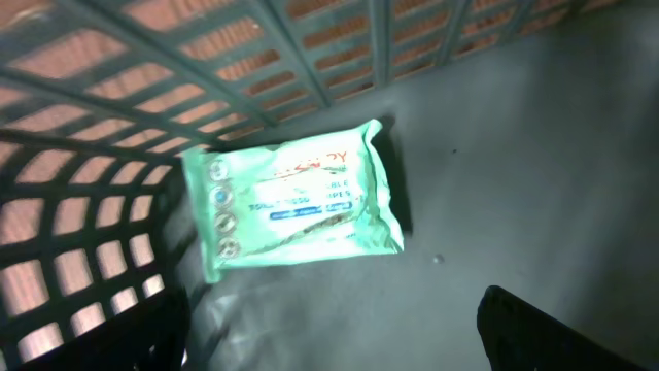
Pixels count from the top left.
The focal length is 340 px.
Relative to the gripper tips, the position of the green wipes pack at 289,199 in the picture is higher.
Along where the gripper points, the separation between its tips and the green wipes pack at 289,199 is 4.0 in.
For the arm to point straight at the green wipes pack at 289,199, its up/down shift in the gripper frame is 0.8 in down.
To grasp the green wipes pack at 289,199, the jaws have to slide left.
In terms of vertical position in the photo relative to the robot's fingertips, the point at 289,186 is further up.
